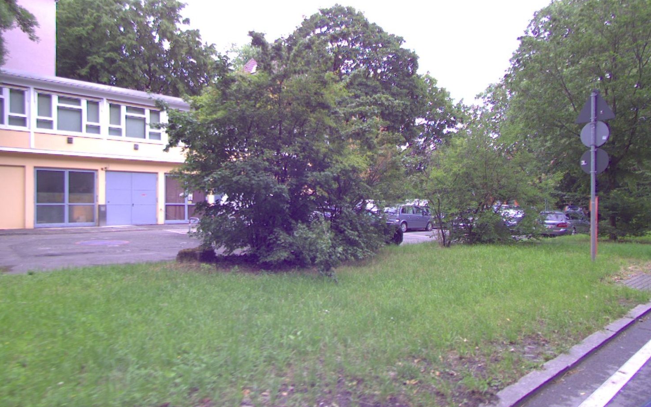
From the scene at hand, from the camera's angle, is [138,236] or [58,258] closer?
[58,258]

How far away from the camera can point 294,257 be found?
9887 mm

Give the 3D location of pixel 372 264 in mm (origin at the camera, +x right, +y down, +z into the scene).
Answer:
(998, 1282, 9800)

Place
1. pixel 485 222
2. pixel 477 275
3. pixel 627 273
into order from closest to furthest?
pixel 477 275 → pixel 627 273 → pixel 485 222

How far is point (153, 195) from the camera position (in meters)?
26.9

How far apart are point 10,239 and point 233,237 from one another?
13118 millimetres

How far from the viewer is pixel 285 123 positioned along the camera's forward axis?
1158 cm

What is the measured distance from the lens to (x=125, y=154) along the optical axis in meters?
25.0

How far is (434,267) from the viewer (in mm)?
9423

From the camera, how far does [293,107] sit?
943 cm

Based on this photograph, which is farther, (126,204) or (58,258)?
(126,204)

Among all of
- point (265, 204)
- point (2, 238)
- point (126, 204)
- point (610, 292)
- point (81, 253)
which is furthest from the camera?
point (126, 204)

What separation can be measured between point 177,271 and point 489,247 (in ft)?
27.8

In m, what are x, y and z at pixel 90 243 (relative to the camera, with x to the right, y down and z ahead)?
(-8.80, 1.46, 15.81)

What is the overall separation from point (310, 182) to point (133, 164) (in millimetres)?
19517

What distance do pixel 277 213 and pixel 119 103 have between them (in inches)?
765

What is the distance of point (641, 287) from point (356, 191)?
19.6 ft

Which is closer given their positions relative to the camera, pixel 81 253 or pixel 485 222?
pixel 81 253

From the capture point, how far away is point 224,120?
955 cm

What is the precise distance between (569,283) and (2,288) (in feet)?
30.7

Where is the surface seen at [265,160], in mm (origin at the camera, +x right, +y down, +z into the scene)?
(-1397, -959, 10201)

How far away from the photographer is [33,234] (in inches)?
754

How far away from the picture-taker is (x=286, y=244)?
368 inches
